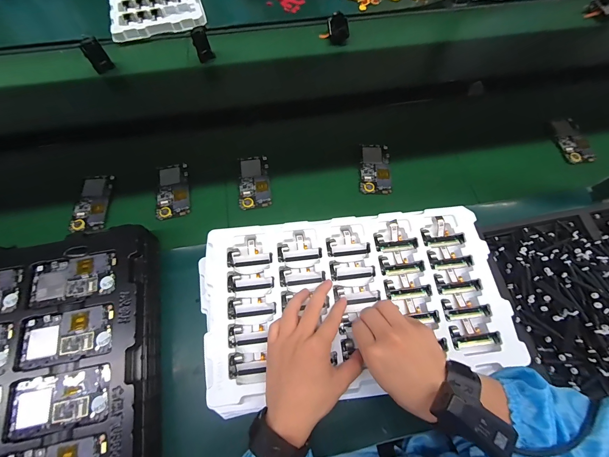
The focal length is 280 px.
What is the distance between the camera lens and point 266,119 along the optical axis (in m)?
0.71

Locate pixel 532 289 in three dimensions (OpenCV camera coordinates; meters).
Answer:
(0.357, 0.096, 0.444)

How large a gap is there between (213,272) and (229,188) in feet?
0.71

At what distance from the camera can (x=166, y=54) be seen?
28.98 inches

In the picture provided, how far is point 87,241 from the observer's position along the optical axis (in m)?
0.46

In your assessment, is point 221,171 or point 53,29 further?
point 53,29

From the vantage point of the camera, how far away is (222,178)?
1.947 ft

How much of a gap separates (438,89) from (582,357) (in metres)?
0.62

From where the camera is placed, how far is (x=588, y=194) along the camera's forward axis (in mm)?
559

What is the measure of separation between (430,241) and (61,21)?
56.97 inches

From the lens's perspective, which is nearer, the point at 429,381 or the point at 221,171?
the point at 429,381

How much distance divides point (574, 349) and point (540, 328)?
0.05 meters

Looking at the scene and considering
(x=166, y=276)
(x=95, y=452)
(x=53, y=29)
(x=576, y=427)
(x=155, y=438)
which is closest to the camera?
(x=576, y=427)

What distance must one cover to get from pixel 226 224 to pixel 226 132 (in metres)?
0.27

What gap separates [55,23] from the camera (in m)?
1.02

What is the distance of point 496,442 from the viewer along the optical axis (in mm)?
252

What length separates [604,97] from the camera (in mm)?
809

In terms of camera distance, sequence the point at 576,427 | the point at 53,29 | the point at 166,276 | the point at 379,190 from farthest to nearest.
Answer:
the point at 53,29 > the point at 379,190 > the point at 166,276 > the point at 576,427

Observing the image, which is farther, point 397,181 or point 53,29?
point 53,29

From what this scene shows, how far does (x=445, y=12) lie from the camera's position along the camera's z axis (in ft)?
2.68

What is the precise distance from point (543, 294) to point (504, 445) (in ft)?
0.91

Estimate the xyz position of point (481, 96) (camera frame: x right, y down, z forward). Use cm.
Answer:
(43.3, -32.4, 69.7)

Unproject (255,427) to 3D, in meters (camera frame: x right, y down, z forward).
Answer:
(-0.055, 0.224, 0.319)
